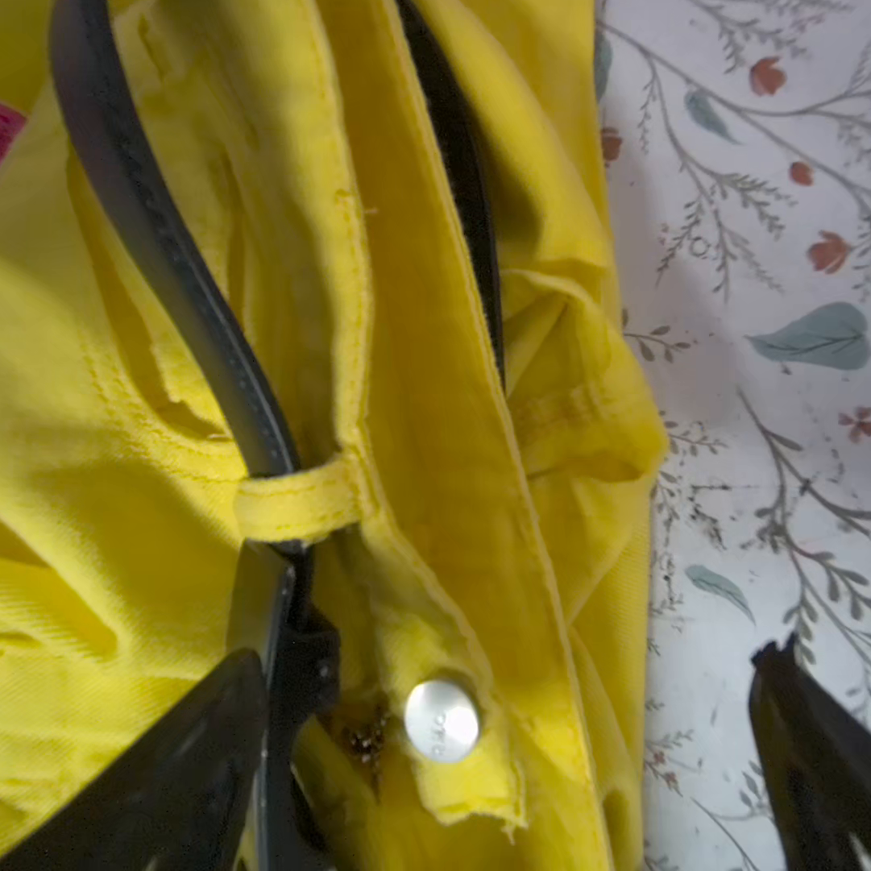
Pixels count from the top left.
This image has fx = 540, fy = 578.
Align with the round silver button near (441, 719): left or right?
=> Left
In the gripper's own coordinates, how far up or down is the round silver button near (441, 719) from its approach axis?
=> 0.020 metres down
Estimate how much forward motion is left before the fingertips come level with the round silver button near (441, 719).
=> 0.007 metres
